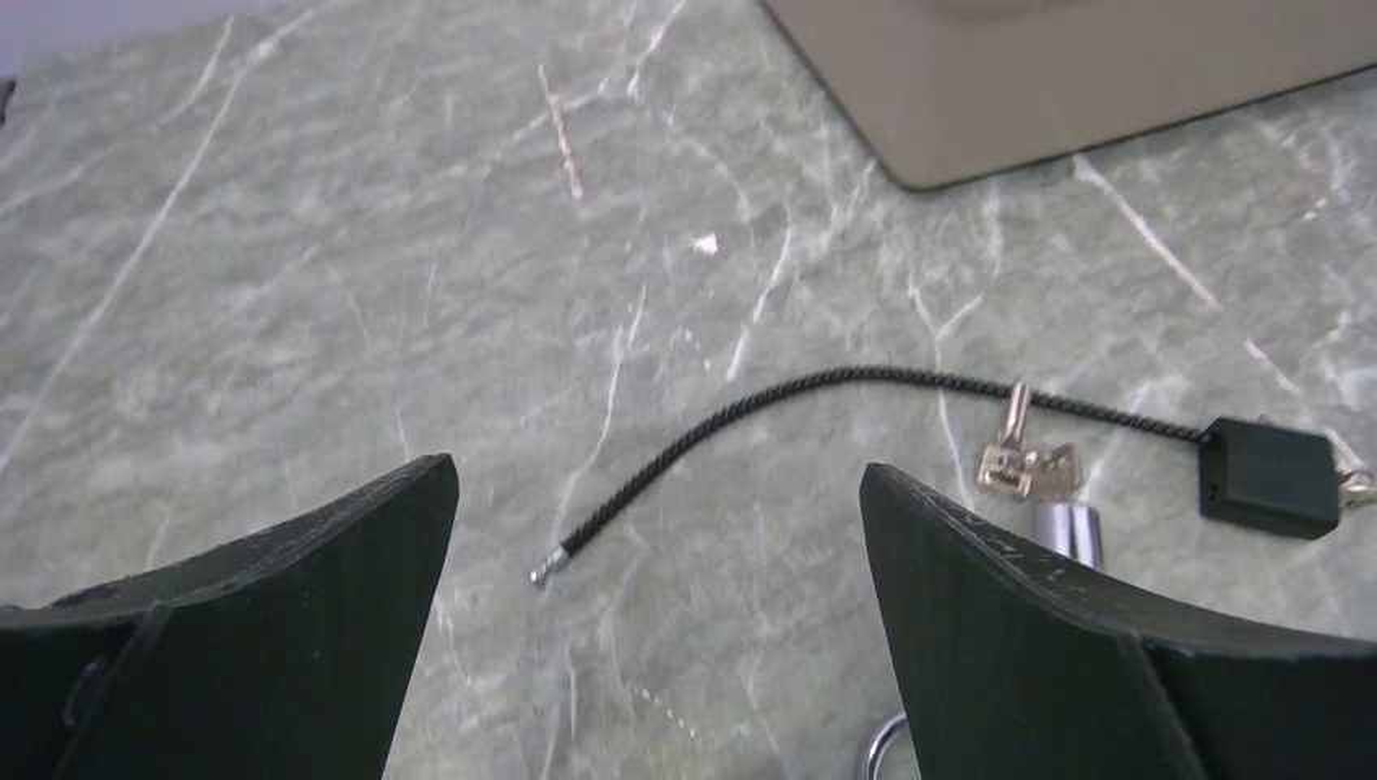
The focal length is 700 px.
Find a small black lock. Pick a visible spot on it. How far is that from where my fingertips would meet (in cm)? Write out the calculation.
Where the fingertips would meet: pixel (658, 477), depth ≈ 14.9 cm
Small black lock: pixel (1269, 480), depth ≈ 21.8 cm
Forward = object depth − fingertip depth = 21.8 − 14.9 = 6.9 cm
Right of the fingertips ≈ 18.9 cm
Down from the fingertips ≈ 0.9 cm
Distance = √(forward² + right² + down²) = √(6.9² + 18.9² + 0.9²) = 20.1 cm
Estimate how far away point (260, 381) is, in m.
0.28
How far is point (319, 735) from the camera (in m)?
0.10
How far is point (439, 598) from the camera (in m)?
0.23
